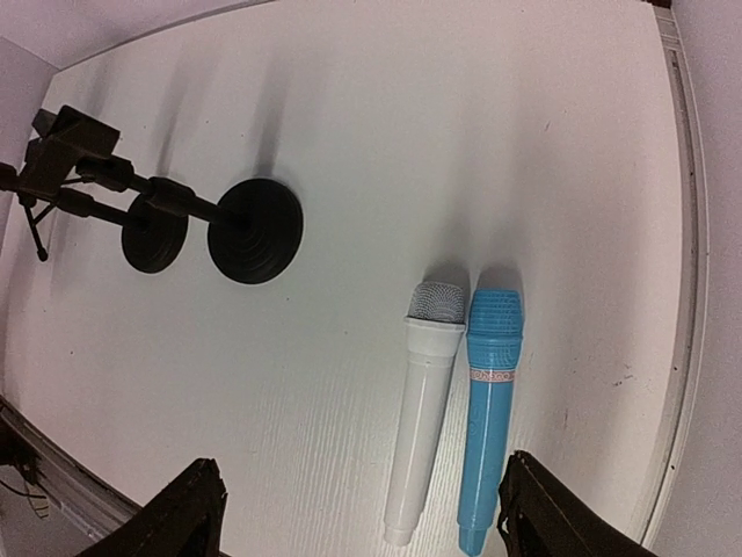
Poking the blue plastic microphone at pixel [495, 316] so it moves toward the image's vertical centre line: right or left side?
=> right
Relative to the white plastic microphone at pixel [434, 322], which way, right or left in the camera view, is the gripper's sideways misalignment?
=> left
